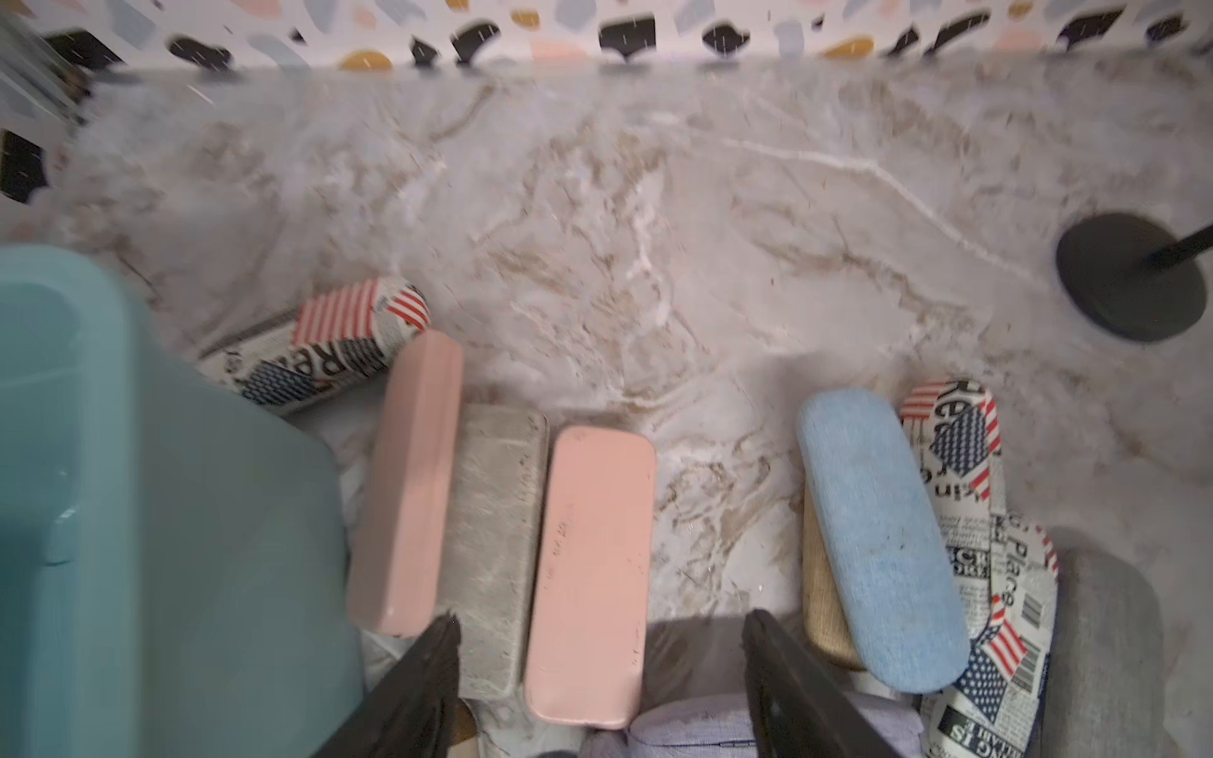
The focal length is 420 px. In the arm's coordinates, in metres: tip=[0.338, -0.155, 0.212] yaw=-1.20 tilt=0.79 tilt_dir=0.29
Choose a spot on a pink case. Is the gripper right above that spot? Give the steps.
Pink case: at (591, 582)
Where the gripper would land: (578, 578)
Error right in the image ≈ 0.009 m
Error up in the image ≈ -0.002 m
Image right, in the arm's axes = (cos(yaw), sin(yaw)) = (cos(-1.20), sin(-1.20)) = (0.362, -0.932)
Image up, in the arm's axes = (-sin(yaw), cos(yaw)) = (0.932, 0.362)
Move = error right * image right + error up * image up = 0.009 * (0.362, -0.932) + (-0.002) * (0.932, 0.362) = (0.001, -0.009) m
New position = tip + move = (0.338, -0.155) + (0.001, -0.009) = (0.339, -0.164) m
Distance to move = sqrt(0.001^2 + (-0.009)^2) = 0.009 m
Lined up (within 0.02 m)? 0.009 < 0.02, so yes
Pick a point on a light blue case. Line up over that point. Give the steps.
Light blue case: at (886, 551)
Where the gripper would land: (578, 578)
Error right in the image ≈ 0.170 m
Error up in the image ≈ 0.013 m
Image right, in the arm's axes = (cos(yaw), sin(yaw)) = (cos(-1.20), sin(-1.20)) = (0.362, -0.932)
Image up, in the arm's axes = (-sin(yaw), cos(yaw)) = (0.932, 0.362)
Move = error right * image right + error up * image up = 0.170 * (0.362, -0.932) + 0.013 * (0.932, 0.362) = (0.074, -0.154) m
New position = tip + move = (0.338, -0.155) + (0.074, -0.154) = (0.412, -0.309) m
Distance to move = sqrt(0.074^2 + (-0.154)^2) = 0.171 m
Lined up to begin with (within 0.02 m)? 0.171 >= 0.02, so no
